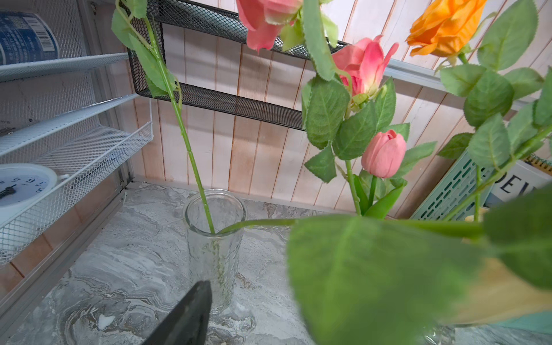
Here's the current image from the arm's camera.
For the spot at pixel [361, 201] versus the spot at pixel [332, 286], closer to the camera is the spot at pixel [332, 286].
The spot at pixel [168, 225] lies at roughly 43 centimetres from the camera.
The camera's distance to the spot at pixel [248, 276] comes out to 38 centimetres.
The estimated distance from the spot at pixel [42, 279] to the spot at pixel [332, 286] is 47 centimetres.
Along the camera's viewing axis, the spot at pixel [42, 279] is 31 centimetres out.
As the crow flies, the spot at pixel [129, 304] to the spot at pixel [172, 155] is 34 centimetres.
Of the two, the spot at pixel [129, 304] and the spot at pixel [172, 155], the farther is the spot at pixel [172, 155].
